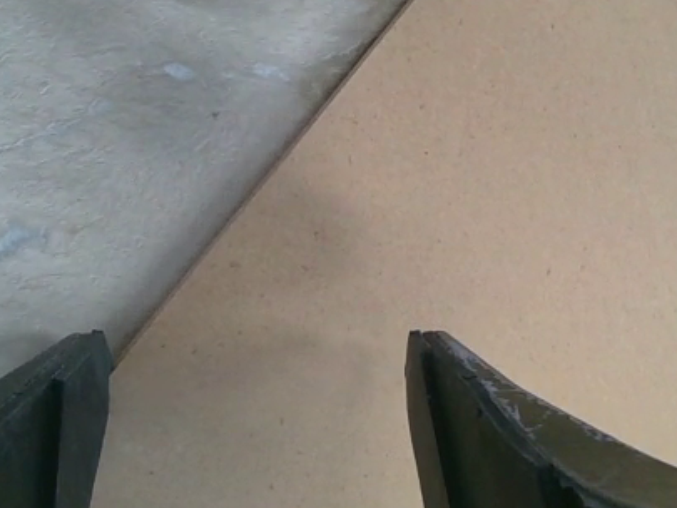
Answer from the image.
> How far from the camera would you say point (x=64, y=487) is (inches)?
About 4.5 in.
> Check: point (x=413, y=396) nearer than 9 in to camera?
Yes.
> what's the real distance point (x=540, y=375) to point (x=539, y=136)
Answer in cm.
About 7.1 cm.
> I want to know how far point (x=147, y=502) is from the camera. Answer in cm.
About 16.7 cm.
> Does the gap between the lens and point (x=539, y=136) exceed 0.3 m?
No.
